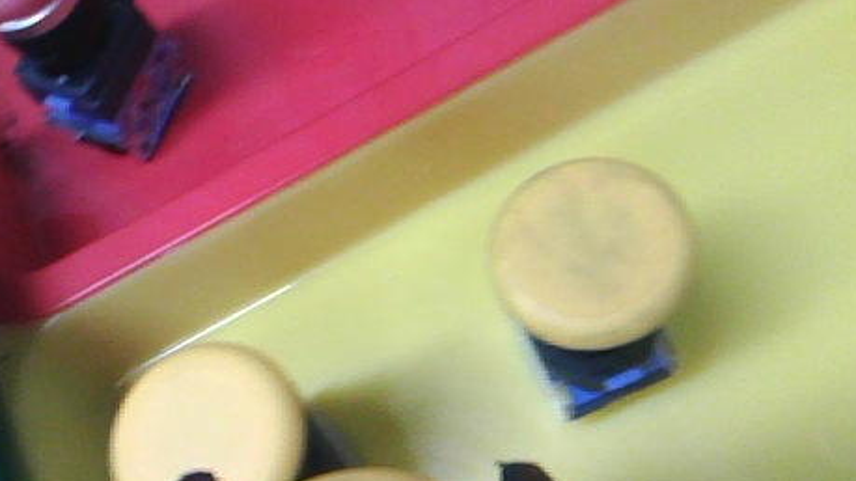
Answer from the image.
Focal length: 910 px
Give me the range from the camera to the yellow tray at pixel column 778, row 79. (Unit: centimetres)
The depth is 25.2 cm.

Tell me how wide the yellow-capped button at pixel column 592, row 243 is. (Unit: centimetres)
About 3.6 cm, judging by the image.

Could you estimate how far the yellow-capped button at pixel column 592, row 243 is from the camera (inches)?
Around 6.6 in.

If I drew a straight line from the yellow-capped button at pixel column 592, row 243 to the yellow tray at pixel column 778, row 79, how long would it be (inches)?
Estimated: 4.8 in.

